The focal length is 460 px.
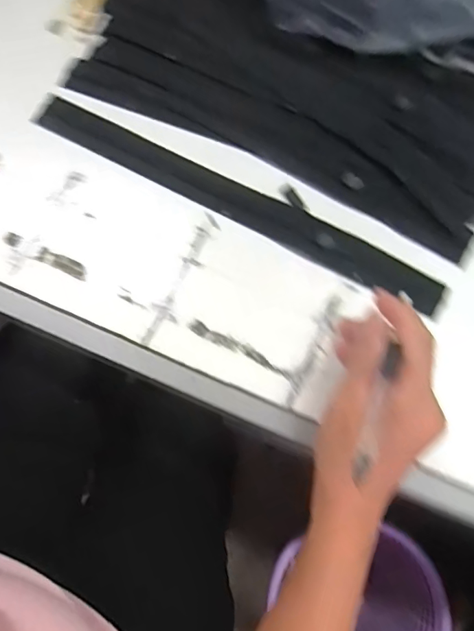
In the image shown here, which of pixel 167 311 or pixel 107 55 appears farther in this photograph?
pixel 107 55

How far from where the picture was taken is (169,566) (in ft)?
1.578

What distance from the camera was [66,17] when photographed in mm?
402

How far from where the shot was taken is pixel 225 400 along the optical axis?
0.341m

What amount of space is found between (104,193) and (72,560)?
35.9 centimetres

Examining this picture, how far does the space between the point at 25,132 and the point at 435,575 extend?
31.76 inches

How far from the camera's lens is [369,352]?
0.284 meters

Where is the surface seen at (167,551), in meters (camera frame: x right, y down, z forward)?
(-0.073, 0.248, 0.486)

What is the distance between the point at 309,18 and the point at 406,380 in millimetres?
284

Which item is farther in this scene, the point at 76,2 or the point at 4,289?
the point at 76,2

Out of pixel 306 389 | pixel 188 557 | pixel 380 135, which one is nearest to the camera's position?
pixel 306 389

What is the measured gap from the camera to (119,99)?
381 mm

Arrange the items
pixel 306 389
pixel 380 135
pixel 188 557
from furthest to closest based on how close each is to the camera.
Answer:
pixel 188 557 → pixel 380 135 → pixel 306 389

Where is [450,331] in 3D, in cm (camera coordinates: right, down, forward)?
(16.0, 1.2, 34.7)

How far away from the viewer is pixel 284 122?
0.382 meters

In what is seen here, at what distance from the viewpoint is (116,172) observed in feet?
1.207

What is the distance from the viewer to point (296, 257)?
14.05 inches

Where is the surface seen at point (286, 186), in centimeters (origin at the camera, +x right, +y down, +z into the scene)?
(4.0, -10.3, 36.9)

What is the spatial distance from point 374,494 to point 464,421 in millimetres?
110

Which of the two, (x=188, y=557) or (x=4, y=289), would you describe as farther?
(x=188, y=557)

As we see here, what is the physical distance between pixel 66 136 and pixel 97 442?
0.978ft

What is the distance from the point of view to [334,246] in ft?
1.175

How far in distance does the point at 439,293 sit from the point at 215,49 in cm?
27.3
